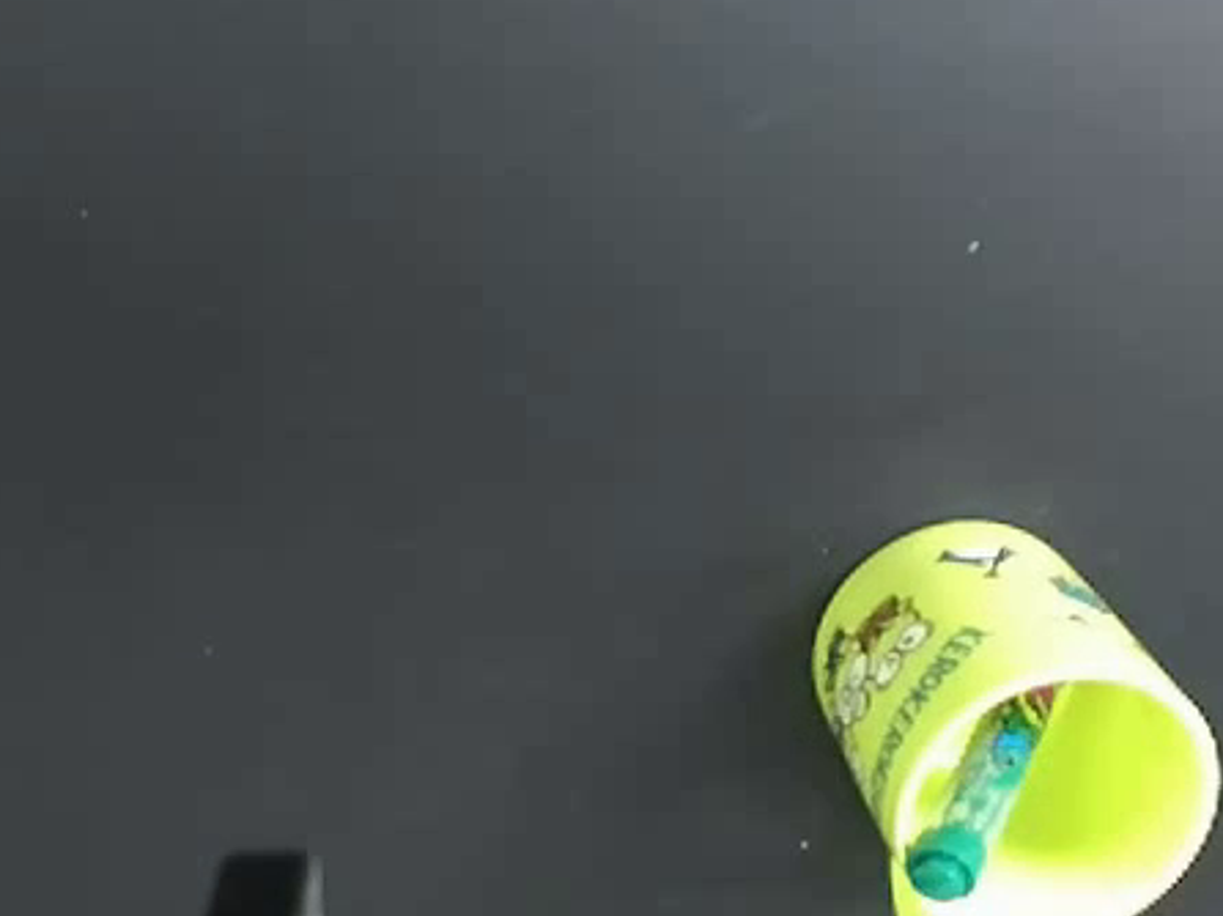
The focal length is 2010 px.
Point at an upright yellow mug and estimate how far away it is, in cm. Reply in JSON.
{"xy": [1092, 788], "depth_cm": 56.4}
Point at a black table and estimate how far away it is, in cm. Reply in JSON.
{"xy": [45, 379], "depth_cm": 53.7}
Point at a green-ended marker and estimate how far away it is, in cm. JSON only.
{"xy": [980, 796], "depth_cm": 52.6}
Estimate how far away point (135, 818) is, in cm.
60.5
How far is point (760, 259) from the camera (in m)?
0.542
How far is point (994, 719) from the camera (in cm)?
54.9
